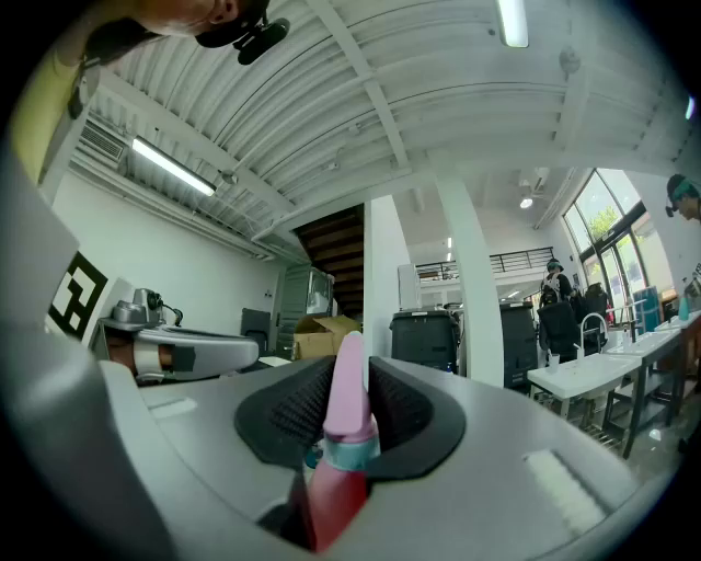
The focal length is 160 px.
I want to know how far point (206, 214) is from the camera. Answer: 7.5 feet
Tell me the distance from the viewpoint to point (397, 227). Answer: 10.1 feet
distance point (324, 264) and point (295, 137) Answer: 7.0 feet
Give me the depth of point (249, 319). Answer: 9.3 feet
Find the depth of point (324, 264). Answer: 10.2 feet
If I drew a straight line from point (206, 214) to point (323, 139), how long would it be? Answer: 8.3 feet
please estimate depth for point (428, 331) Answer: 4.2 feet
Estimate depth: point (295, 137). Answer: 4.3 feet
